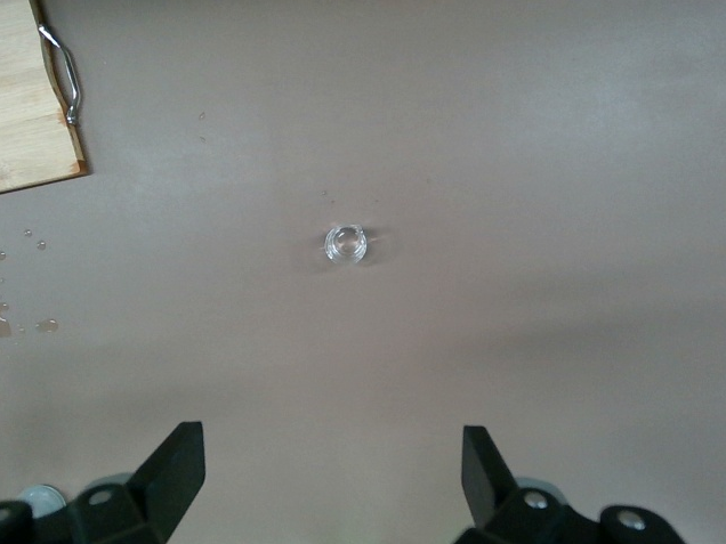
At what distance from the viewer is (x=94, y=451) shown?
0.631 metres

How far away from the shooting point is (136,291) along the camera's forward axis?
0.592m

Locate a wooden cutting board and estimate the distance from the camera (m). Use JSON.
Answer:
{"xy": [27, 114], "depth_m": 0.541}

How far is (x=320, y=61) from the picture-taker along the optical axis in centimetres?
54.0

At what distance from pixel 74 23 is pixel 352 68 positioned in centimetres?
34.3

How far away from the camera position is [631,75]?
53.6 centimetres

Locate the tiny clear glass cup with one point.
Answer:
(346, 244)

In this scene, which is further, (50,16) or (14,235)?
(14,235)

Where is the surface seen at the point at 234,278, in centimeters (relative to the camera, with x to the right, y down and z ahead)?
(-17.0, 0.9, 58.6)

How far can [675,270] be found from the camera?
22.52 inches

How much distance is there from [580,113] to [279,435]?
1.912 feet

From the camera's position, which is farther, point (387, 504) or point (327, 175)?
point (387, 504)

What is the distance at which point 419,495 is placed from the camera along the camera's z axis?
632 millimetres

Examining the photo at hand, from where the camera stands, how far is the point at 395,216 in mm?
569

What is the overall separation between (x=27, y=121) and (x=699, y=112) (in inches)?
32.64

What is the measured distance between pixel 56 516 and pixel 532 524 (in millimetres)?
111

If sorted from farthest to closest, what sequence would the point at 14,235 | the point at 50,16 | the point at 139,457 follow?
the point at 139,457, the point at 14,235, the point at 50,16

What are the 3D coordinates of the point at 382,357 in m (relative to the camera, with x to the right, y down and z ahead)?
(0.027, 0.116, 0.599)

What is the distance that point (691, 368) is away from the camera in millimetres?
592
